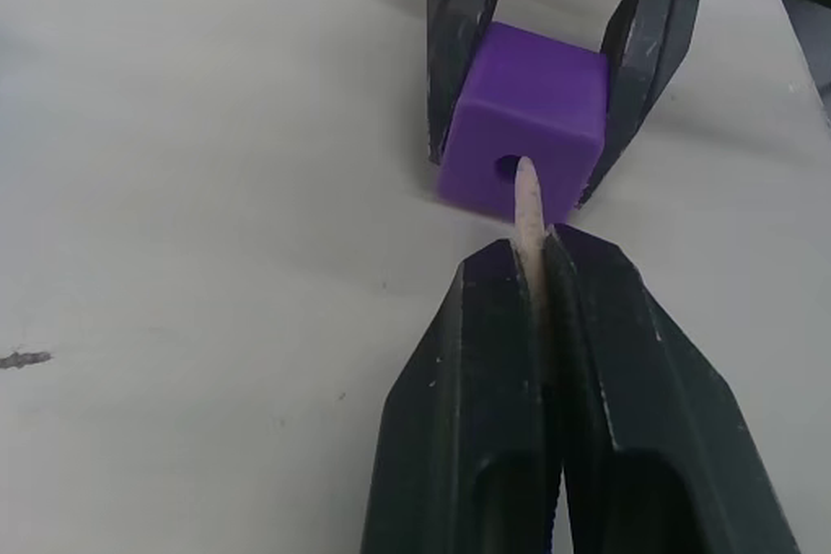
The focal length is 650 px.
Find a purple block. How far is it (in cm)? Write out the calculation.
Position in the image: (532, 100)
Opposite edges: (456, 106), (600, 152)
Apparent size = sqrt((600 - 456)**2 + (152 - 106)**2) = 151 px
Physical size ~ 2.9 cm
Depth = focal length * physical size / apparent size = 650 * 2.9 / 151 = 12.5 cm
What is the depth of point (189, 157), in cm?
13.8
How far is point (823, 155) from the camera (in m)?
0.186
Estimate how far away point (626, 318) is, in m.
0.069
